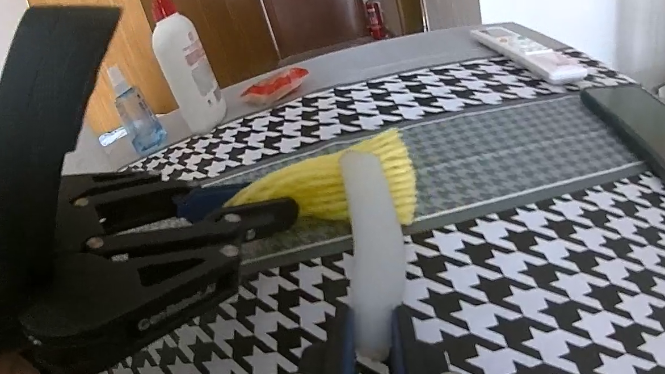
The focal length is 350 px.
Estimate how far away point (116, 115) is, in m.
1.225
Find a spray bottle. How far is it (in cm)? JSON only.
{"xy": [189, 76], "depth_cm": 31.8}
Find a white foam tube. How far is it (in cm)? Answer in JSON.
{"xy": [378, 273], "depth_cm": 13.7}
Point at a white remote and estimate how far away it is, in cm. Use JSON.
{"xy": [558, 68], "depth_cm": 27.0}
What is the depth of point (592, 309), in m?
0.128
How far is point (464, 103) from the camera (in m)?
0.280
